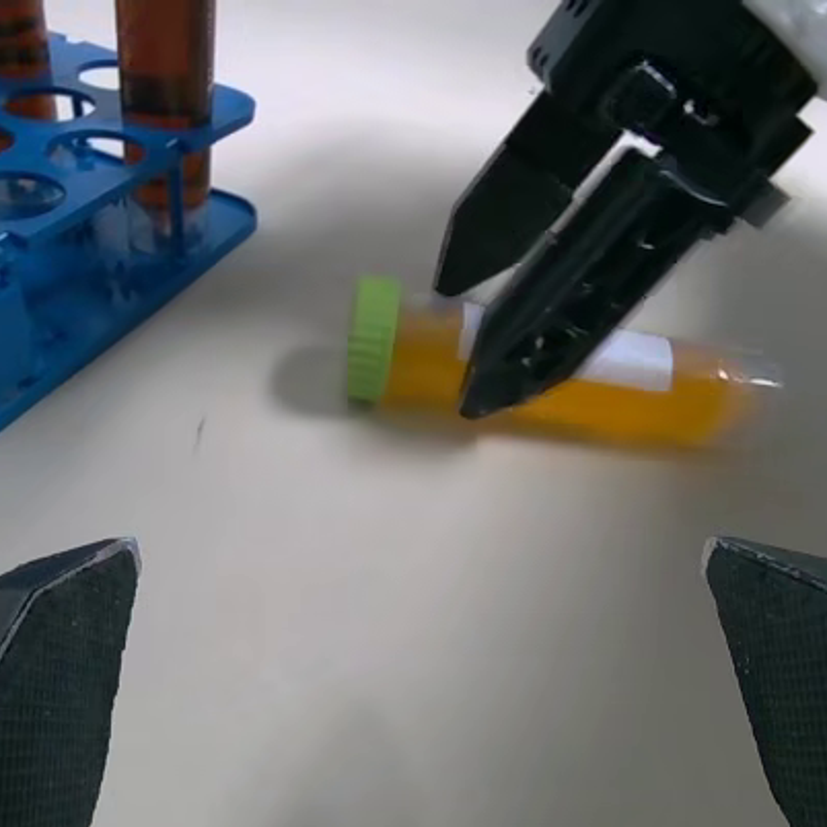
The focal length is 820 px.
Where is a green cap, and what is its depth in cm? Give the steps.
Pixel: (377, 307)
Edge pixels: (361, 400), (382, 279)
Size in pixels = sqrt((382 - 361)**2 + (400 - 279)**2) = 123 px
Actual size ~ 3.2 cm
Depth = focal length * actual size / size in pixels = 820 * 3.2 / 123 = 21.3 cm
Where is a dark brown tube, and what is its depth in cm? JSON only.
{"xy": [167, 36], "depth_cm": 23.2}
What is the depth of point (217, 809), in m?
0.144
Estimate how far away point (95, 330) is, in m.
0.235
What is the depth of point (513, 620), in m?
0.179
